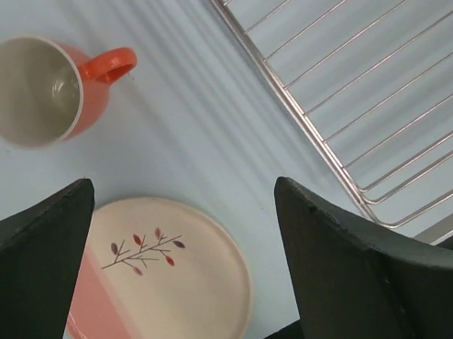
Input: The orange mug is to the right of the end effector, true? (yes/no)
Output: no
Input: The gripper needs to line up with the salmon-pink plate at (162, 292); what side-to-side move does that take? Tell me briefly.
Output: Around 2.6 centimetres to the left.
Input: Question for the scene: gripper goes 2 centimetres ahead in its facing direction — is the salmon-pink plate still beyond it? (yes/no)
Output: yes
Input: distance left right from fingers to the dish rack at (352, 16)? Tell me briefly.
Output: Around 15.1 centimetres to the right.
